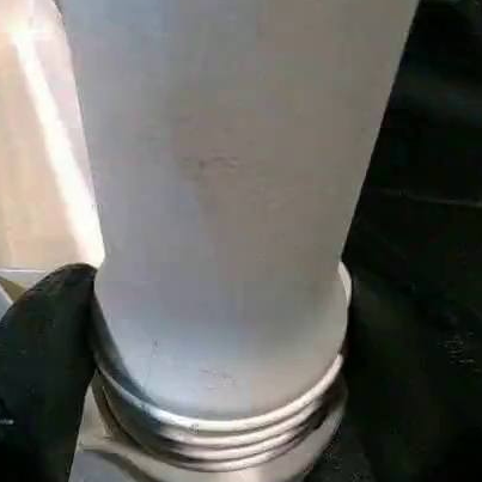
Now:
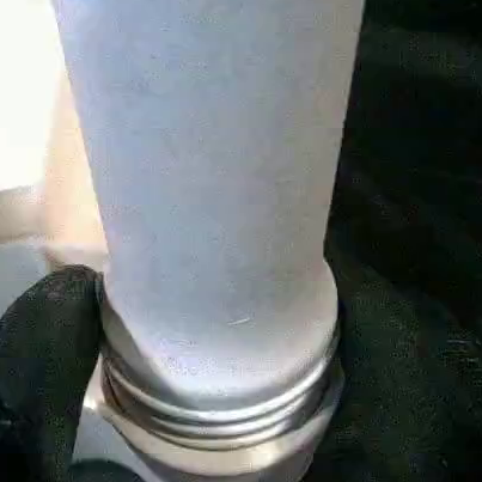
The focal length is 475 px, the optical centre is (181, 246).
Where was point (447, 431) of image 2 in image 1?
on the gripper
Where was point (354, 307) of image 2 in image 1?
on the gripper
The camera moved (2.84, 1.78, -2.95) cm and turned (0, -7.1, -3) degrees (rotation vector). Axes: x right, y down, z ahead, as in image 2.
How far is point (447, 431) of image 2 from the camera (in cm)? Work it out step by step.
Same point in image 1: it moves with the camera, so can't triangulate
Estimated depth: about 6.7 cm
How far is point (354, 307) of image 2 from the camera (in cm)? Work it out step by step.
Same point in image 1: it moves with the camera, so can't triangulate
Estimated depth: about 8.6 cm
